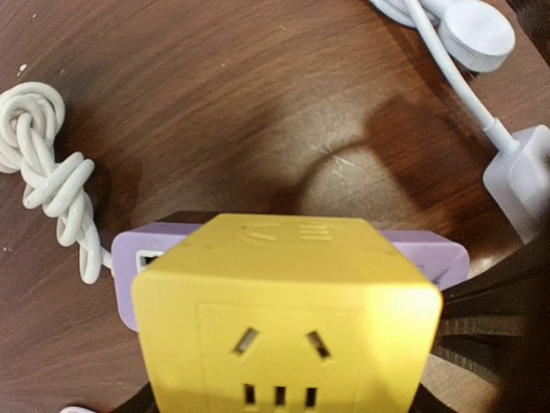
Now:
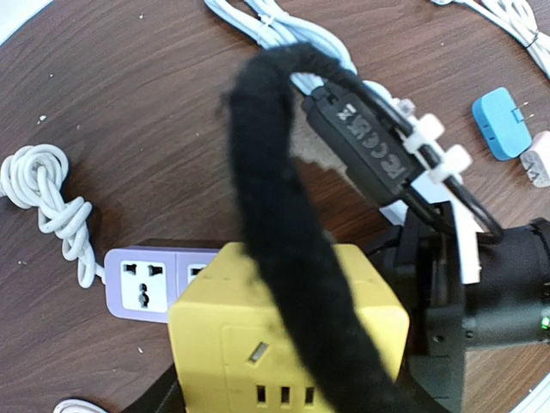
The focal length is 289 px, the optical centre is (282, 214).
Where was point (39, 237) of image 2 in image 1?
[23, 214]
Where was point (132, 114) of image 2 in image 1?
[131, 45]
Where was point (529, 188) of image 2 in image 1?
out of view
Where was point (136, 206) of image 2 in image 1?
[135, 173]
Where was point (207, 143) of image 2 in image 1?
[238, 76]
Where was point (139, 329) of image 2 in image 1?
hidden
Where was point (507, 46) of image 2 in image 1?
out of view
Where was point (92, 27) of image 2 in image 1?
out of view
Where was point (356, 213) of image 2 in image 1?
[454, 187]
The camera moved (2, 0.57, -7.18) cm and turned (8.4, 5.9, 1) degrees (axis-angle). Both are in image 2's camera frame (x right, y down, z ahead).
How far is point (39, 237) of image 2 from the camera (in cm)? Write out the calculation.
In image 1: (23, 214)
Lens distortion: too large to triangulate
Depth by eye ~ 20.1 cm
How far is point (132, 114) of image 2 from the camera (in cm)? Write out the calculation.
In image 1: (131, 45)
Lens distortion: too large to triangulate
Depth by eye ~ 21.0 cm
